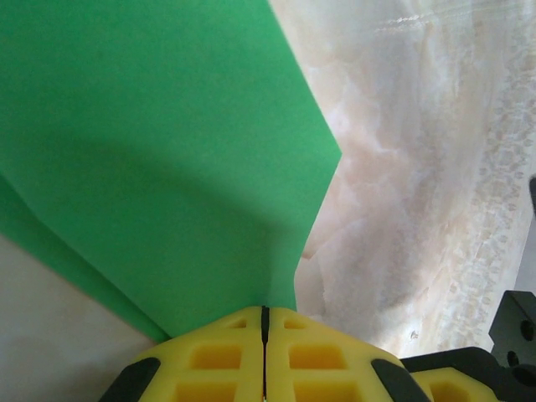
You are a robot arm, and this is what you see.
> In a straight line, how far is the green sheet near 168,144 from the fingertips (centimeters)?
about 5.8 centimeters
